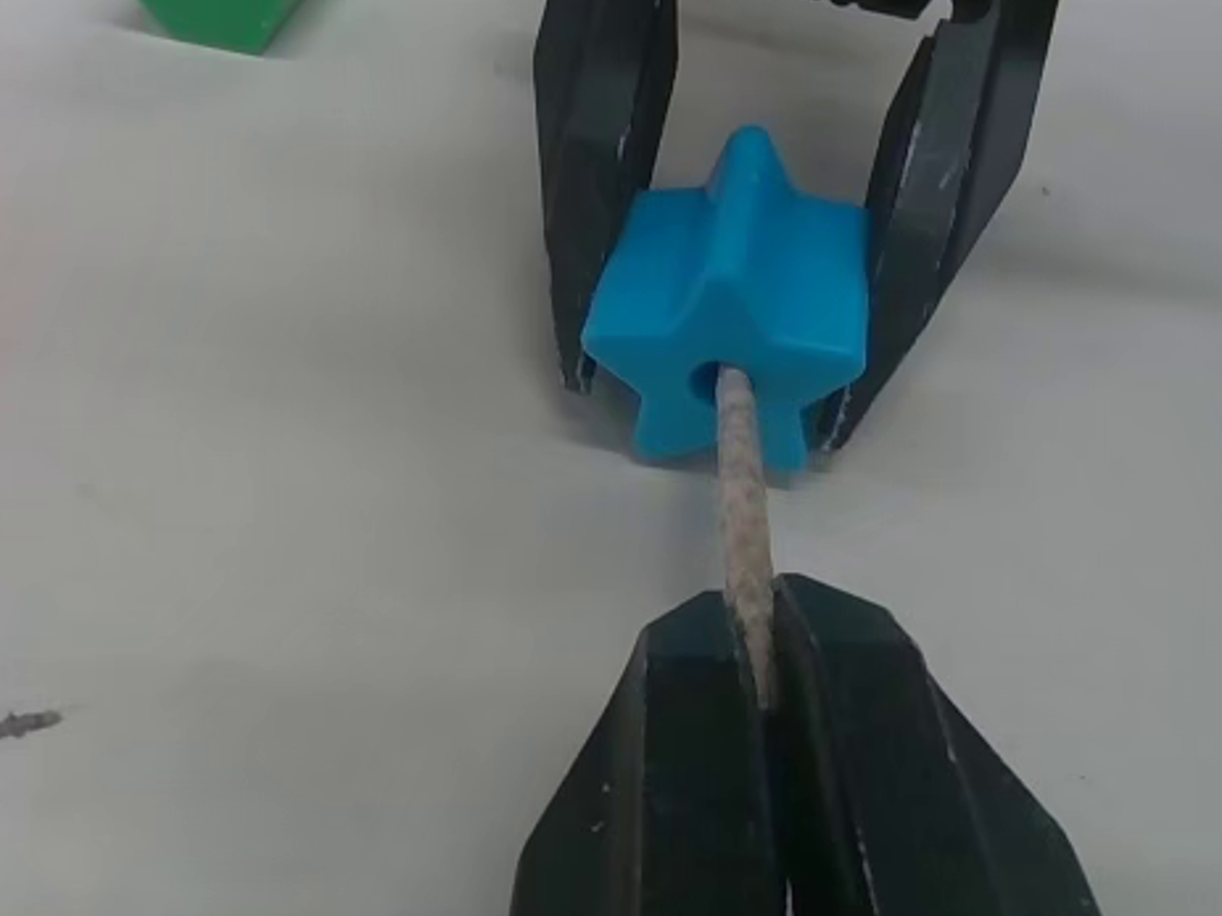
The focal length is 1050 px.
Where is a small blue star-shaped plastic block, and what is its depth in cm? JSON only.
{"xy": [729, 299], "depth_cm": 11.5}
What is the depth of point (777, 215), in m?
0.13
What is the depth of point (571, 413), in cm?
14.3
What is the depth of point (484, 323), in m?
0.15
